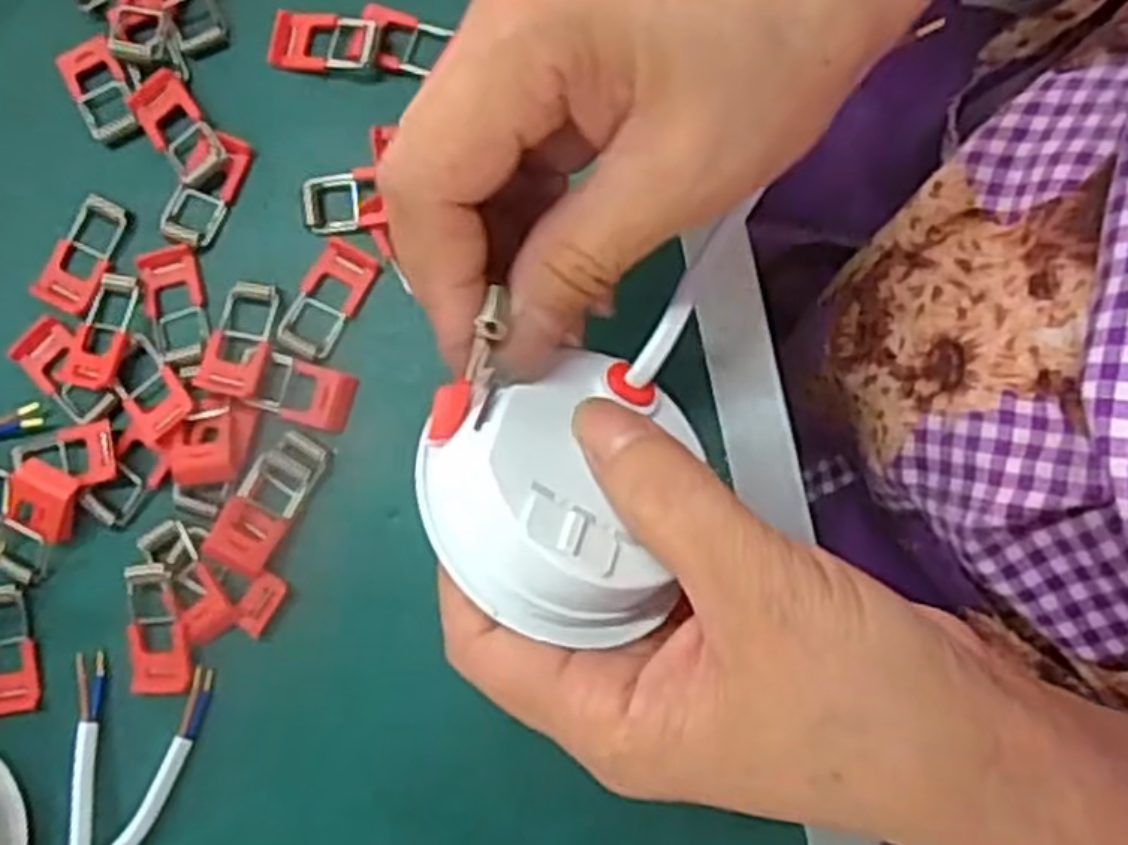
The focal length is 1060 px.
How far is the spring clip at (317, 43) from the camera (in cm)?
34.0
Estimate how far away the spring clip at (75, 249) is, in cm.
33.3
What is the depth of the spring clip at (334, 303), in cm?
32.6
